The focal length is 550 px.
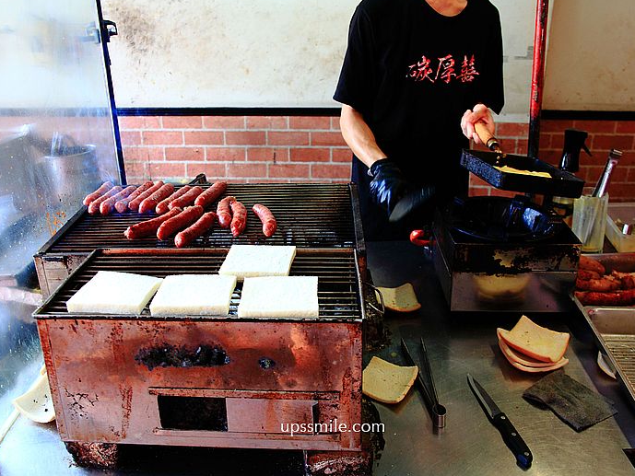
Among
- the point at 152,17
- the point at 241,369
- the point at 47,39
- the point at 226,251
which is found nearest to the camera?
the point at 241,369

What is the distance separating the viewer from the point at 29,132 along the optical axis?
6.89 feet

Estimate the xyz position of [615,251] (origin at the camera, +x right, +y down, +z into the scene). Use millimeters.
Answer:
(1529, 71, 2791)

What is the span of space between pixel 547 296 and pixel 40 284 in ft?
5.90

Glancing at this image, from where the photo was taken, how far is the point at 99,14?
2.68 metres

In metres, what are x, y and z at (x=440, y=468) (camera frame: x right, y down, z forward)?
(0.32, 0.61, 1.44)

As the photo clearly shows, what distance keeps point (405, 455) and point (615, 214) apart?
7.78ft

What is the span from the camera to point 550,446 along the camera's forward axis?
1495 mm

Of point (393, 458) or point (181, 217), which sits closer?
point (393, 458)

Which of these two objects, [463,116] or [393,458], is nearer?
[393,458]

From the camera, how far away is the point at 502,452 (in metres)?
1.48

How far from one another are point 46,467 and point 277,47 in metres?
3.28

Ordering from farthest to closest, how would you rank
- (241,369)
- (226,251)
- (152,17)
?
(152,17) → (226,251) → (241,369)

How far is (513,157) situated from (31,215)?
193 cm

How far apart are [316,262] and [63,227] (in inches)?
39.0

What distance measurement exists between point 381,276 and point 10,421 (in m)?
1.43

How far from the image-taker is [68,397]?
1.43m

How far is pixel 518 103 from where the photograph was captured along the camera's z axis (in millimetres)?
4068

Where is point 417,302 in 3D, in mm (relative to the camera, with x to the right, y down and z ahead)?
(395, 253, 2154)

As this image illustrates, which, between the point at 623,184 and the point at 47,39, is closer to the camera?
the point at 47,39

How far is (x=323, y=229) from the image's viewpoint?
6.72ft

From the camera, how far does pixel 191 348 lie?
1.37 m

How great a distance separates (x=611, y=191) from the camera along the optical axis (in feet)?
14.1
